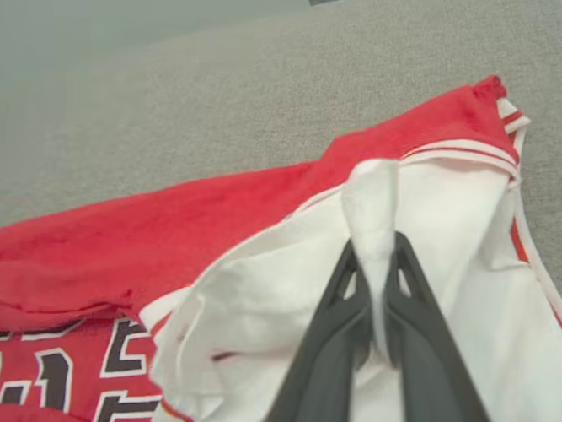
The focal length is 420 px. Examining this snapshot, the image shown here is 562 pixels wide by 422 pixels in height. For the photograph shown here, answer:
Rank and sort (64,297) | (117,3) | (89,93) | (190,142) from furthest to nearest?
(117,3)
(89,93)
(190,142)
(64,297)

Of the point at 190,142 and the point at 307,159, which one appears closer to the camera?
the point at 307,159

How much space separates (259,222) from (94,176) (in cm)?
15.8

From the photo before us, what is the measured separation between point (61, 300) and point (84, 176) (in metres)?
0.11

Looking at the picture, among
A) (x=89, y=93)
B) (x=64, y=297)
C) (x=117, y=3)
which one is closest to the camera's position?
(x=64, y=297)

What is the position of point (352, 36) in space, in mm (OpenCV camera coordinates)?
(50, -122, 285)

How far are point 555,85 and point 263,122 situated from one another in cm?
16.8

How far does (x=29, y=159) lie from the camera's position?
362mm

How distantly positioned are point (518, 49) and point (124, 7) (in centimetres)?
67.7

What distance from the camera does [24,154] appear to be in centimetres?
37.1

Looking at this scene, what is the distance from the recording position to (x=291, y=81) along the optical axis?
0.922 ft

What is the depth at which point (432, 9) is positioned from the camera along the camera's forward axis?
10.68 inches

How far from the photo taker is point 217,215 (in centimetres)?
22.2

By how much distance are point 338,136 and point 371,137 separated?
3.0 cm

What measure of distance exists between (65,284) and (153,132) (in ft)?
0.41

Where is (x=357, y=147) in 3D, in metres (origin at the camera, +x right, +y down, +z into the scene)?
(0.037, -0.031, 0.198)

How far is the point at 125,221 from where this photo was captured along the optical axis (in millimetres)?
247

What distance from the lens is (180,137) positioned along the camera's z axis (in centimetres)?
29.4

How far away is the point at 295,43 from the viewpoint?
309 mm

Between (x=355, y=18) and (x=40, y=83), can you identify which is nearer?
(x=355, y=18)

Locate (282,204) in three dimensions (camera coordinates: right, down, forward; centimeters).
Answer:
(0.1, -0.3, 20.6)

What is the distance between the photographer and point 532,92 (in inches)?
7.67

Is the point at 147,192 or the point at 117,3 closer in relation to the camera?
the point at 147,192
